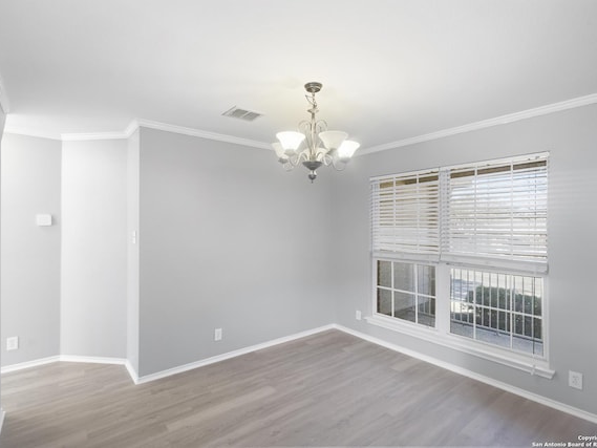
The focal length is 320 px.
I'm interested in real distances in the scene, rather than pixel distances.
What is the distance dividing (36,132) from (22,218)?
934 millimetres

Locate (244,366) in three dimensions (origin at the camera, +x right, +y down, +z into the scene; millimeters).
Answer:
(-581, 1542, 3458)

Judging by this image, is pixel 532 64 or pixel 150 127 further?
pixel 150 127

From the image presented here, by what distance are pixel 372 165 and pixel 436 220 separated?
109 cm

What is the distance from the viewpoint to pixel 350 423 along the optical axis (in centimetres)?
253

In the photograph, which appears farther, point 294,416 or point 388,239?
point 388,239

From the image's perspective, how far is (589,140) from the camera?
2.65 meters

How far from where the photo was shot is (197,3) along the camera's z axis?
147 centimetres

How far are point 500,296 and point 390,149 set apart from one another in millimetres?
1988

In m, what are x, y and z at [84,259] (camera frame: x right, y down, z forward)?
(-2.41, 0.40, 3.53)

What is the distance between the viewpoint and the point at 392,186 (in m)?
4.04

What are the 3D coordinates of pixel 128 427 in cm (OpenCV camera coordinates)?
(-130, 155, 241)

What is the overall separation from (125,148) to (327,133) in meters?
2.56

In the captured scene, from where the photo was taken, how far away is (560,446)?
233 centimetres

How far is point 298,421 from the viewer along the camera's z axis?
2546mm

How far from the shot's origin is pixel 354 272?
4.45 m

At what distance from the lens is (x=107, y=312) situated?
11.6ft

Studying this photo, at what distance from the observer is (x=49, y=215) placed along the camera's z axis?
3.45m

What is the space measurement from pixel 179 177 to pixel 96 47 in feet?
5.27

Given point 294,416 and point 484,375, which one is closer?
point 294,416

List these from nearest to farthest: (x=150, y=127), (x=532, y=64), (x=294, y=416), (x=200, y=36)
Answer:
(x=200, y=36) → (x=532, y=64) → (x=294, y=416) → (x=150, y=127)

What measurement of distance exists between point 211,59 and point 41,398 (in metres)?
3.20

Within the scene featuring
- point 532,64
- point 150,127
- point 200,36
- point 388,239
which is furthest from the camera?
point 388,239
